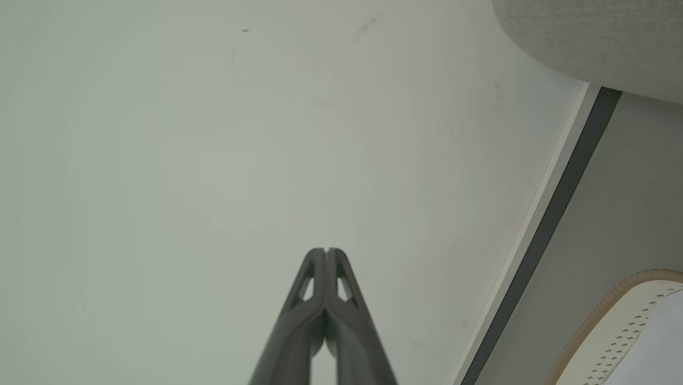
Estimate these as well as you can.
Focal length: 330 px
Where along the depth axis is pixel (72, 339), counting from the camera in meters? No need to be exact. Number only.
0.66

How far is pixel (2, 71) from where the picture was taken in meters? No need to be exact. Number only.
0.45

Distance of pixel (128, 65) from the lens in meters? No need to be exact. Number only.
0.47

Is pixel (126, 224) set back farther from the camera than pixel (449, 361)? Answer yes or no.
No.

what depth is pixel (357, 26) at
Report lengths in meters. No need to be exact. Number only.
0.48

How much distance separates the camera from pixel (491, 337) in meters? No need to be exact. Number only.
0.75

